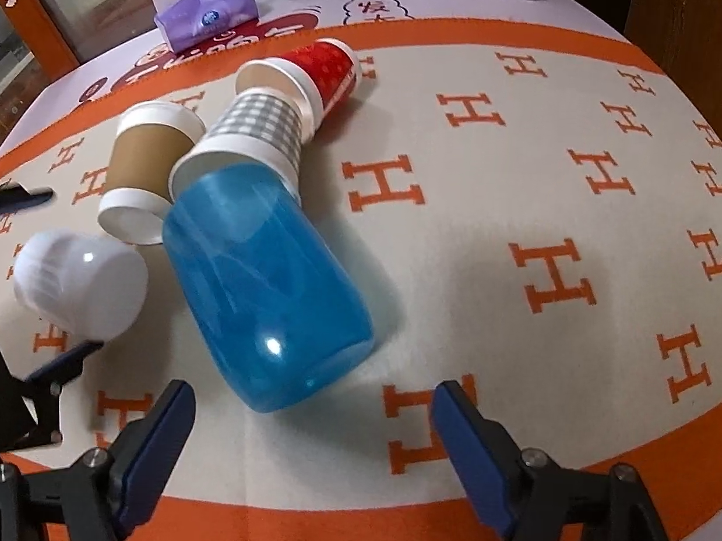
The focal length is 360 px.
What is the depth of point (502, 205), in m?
0.195
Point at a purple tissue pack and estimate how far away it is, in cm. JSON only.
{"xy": [217, 9], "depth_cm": 36.5}
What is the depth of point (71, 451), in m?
0.177
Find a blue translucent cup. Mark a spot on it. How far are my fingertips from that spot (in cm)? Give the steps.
Where the fingertips would meet: at (316, 386), depth ≈ 12.9 cm
Blue translucent cup: at (281, 317), depth ≈ 13.5 cm
Ahead = object depth - fingertip depth = 13.5 - 12.9 = 0.6 cm
Right of the fingertips ≈ -1.3 cm
Down from the fingertips ≈ -2.5 cm
Distance = sqrt(ahead^2 + right^2 + down^2) = sqrt(0.6^2 + (-1.3)^2 + (-2.5)^2) = 2.9 cm
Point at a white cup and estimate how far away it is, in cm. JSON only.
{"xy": [84, 282], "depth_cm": 16.2}
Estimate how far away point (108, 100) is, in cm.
38.2
